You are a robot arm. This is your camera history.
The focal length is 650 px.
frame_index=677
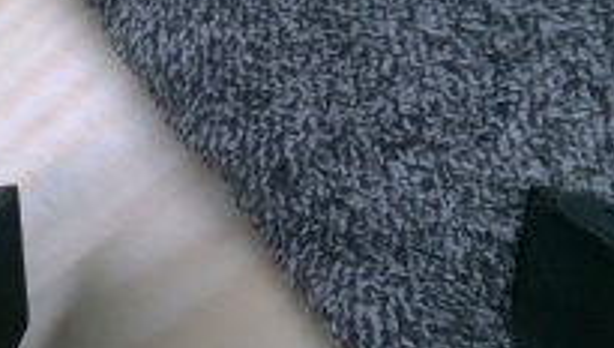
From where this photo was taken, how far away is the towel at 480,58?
10.4 centimeters.
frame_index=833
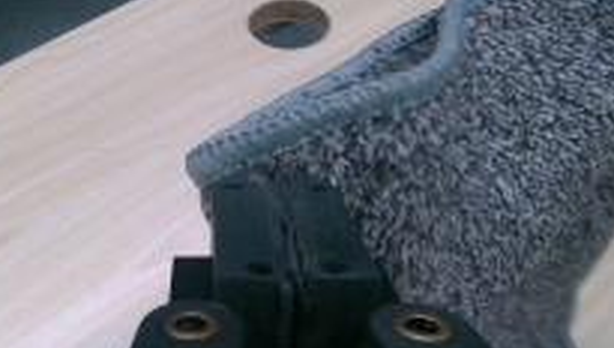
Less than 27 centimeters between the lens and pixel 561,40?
Yes.
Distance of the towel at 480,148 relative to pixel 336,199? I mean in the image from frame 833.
4.0 centimeters.
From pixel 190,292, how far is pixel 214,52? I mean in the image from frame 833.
31.2 centimeters.
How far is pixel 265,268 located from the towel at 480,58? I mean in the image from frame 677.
4.7 centimeters.
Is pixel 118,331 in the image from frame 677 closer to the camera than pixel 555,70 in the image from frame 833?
Yes.
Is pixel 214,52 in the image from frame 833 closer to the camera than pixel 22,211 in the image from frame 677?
No.
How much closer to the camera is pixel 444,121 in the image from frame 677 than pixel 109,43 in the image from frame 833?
28.6 centimeters.
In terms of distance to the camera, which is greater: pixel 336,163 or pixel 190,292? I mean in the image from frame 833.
Pixel 336,163.
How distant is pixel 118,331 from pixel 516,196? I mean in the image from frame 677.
6.6 centimeters.
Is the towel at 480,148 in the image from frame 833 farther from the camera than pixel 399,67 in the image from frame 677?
Yes.
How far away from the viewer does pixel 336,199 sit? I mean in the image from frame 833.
10.0 centimeters.
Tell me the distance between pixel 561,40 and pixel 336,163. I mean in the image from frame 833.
6.0 centimeters.
